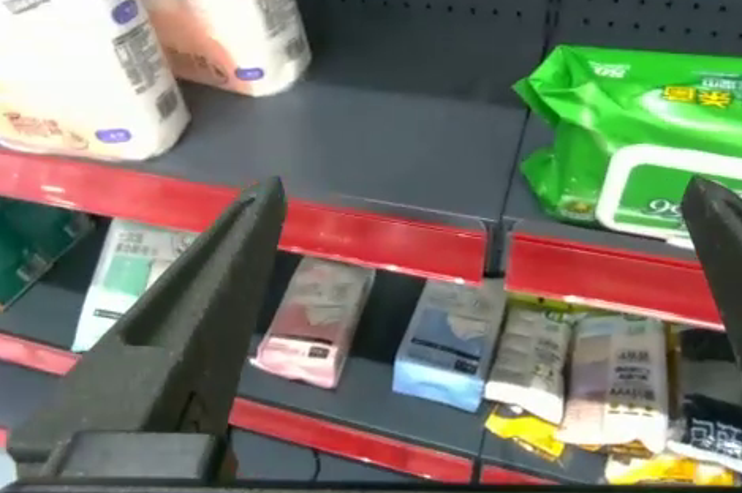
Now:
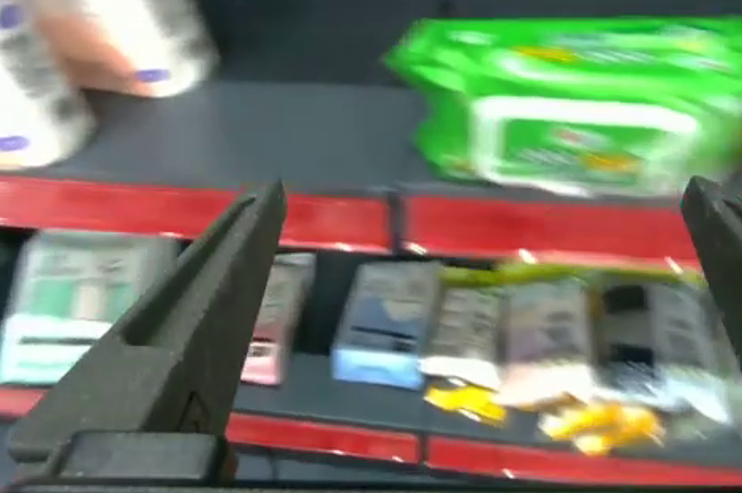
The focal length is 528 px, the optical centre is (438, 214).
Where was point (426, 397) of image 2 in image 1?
[486, 423]
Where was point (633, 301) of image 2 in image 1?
[719, 351]
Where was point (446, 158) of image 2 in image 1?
[566, 200]
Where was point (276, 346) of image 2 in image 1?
[334, 349]
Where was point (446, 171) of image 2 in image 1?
[560, 211]
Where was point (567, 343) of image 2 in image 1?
[639, 386]
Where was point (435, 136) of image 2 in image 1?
[549, 171]
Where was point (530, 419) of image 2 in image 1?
[596, 462]
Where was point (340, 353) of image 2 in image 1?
[401, 364]
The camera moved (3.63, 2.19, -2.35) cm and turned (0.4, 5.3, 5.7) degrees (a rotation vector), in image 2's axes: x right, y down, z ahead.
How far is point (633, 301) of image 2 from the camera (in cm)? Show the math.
In image 1: (719, 351)
Lens distortion: small
With the camera's turn undone = (719, 351) rotated by (-0.4, -5.3, -5.7) degrees = (671, 324)
Disparity in x = 671 − 633 = 38 px
Pixels from centre = 671 − 438 = 233 px
Depth = (focal length × move right − pixels from centre × move ahead) / disparity = (528 × 3.63 − 233 × (-2.35)) / 38 = (1916.64 − (-547.55)) / 38 = 2464.19 / 38 = 64.8 cm
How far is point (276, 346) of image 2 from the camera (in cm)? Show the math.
In image 1: (334, 349)
Lens distortion: small
With the camera's turn undone = (334, 349) rotated by (-0.4, -5.3, -5.7) degrees = (297, 368)
Disparity in y = 368 − 346 = 22 px
Pixels from centre = 368 − 214 = 154 px
Depth = (focal length × move down − pixels from centre × move ahead) / disparity = (528 × 2.19 − 154 × (-2.35)) / 22 = (1156.32 − (-361.9)) / 22 = 1518.22 / 22 = 69.0 cm
